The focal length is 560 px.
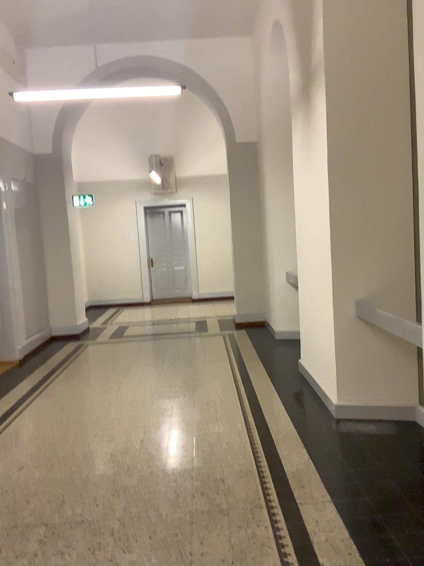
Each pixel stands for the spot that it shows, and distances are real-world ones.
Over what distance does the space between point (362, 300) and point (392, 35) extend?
201 centimetres

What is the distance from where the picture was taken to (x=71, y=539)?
2.94 m

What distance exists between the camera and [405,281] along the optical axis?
4400mm

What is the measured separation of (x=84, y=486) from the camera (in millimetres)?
3552

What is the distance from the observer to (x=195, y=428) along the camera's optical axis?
14.4 ft

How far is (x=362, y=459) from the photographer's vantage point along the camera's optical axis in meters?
3.65

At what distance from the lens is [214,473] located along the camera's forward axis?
143 inches

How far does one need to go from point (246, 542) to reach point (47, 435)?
2087mm

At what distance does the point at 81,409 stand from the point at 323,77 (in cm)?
336

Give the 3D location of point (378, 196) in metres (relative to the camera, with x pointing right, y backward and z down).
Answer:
(1.29, -4.36, -0.67)

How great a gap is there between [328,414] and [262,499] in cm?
141

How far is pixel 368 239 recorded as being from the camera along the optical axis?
4.41 metres

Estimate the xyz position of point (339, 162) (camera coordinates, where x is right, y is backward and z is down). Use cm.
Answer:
(100, -442, -95)

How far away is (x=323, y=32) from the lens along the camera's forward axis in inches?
174

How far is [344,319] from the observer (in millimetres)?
4540

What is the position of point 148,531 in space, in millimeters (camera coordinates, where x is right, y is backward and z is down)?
(-334, -2965, 1300)
